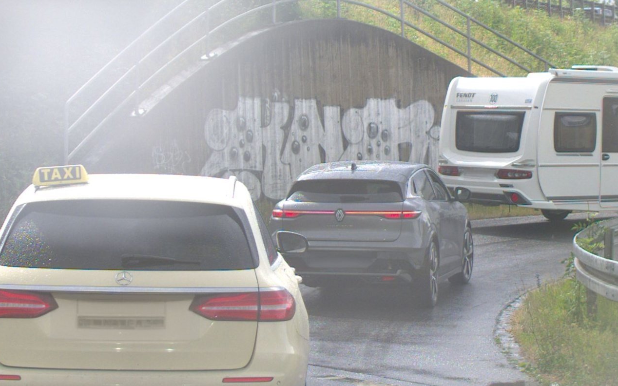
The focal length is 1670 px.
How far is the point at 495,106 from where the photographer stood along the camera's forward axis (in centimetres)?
2767

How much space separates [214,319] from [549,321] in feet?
25.3

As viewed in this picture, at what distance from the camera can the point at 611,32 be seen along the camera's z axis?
6334 cm

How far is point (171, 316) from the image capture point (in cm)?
779

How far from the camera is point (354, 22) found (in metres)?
31.2

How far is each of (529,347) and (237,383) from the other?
22.5ft

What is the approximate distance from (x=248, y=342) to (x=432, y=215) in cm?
951

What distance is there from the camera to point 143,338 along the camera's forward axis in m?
7.78

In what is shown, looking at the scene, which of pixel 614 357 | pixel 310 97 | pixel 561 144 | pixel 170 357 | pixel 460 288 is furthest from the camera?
pixel 310 97

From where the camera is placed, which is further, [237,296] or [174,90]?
[174,90]

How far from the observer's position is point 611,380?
11.7 metres

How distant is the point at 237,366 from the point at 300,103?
22309 millimetres

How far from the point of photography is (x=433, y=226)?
17068mm

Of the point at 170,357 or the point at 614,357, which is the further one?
the point at 614,357

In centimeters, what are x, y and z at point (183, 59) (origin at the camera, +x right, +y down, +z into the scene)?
(-216, -228, 2861)

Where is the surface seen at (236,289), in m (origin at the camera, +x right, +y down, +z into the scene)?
(-0.34, 0.45, 7.87)

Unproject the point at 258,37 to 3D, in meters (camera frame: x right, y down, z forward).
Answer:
(-0.89, -2.74, 29.53)

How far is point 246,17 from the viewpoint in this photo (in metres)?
30.0

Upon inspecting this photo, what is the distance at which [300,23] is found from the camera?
30523 millimetres

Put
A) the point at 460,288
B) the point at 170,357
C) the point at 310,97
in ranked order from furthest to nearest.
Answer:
the point at 310,97 → the point at 460,288 → the point at 170,357

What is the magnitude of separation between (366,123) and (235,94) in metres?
3.62

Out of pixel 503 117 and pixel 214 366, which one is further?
pixel 503 117

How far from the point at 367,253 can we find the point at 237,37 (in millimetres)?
13459
